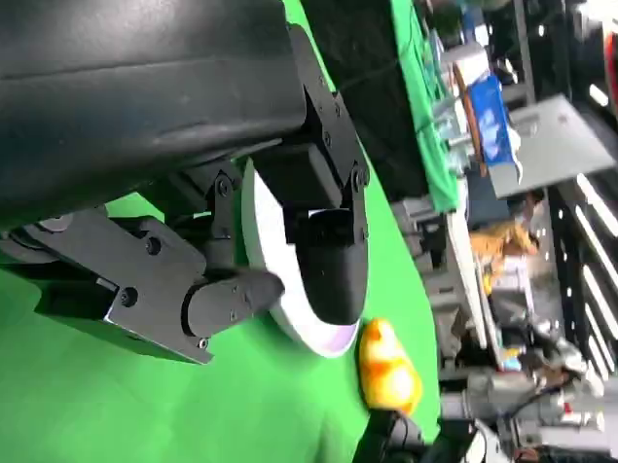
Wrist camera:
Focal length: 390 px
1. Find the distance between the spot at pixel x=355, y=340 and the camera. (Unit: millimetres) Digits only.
409
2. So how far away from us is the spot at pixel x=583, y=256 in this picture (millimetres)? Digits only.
5214
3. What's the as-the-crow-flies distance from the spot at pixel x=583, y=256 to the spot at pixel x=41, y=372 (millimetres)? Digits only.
6413
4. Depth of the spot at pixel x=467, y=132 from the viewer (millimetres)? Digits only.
1084
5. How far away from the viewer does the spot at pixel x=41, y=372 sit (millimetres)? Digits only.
133
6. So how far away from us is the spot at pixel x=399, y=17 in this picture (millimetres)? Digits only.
808
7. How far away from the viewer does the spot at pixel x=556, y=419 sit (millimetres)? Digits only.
2280
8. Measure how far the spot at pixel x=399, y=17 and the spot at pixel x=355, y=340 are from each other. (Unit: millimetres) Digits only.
714
